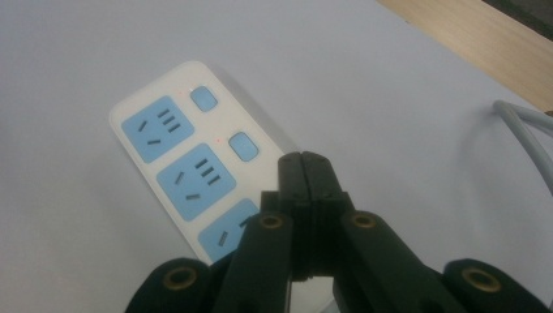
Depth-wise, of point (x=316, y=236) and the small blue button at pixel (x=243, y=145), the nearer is point (x=316, y=236).
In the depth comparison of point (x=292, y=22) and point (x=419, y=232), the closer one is point (x=419, y=232).
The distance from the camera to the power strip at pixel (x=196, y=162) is 162 mm.
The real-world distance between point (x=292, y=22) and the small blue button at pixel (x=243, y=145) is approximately 130 mm.
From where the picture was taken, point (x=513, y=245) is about 176 mm away.
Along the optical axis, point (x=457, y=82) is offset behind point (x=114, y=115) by 43 mm.
